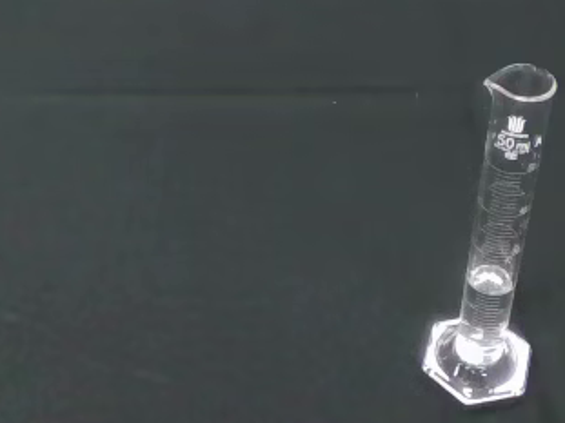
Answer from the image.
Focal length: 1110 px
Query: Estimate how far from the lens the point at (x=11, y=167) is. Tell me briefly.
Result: It's roughly 739 mm from the lens.
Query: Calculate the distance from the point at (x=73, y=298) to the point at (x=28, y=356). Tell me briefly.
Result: Just about 46 mm.
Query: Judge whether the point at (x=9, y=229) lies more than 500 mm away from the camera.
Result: yes
